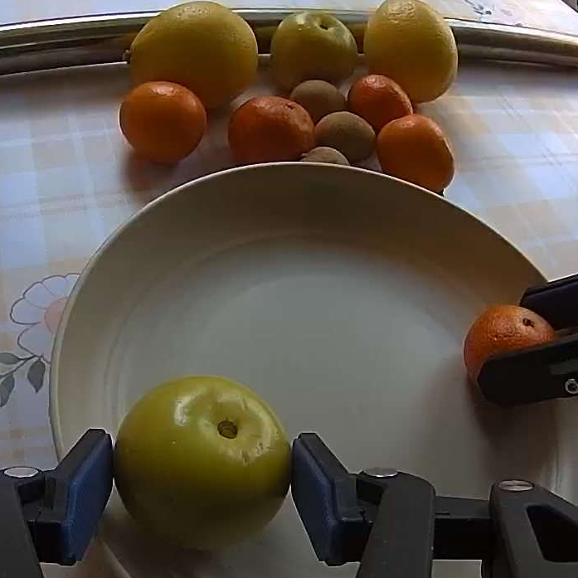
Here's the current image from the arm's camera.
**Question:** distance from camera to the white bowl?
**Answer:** The depth is 239 mm.

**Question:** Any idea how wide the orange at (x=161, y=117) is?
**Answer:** About 38 mm across.

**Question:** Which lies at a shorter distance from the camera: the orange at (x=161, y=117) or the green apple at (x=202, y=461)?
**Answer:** The green apple is nearer.

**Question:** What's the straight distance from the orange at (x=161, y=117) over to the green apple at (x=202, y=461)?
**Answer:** Looks like 169 mm.

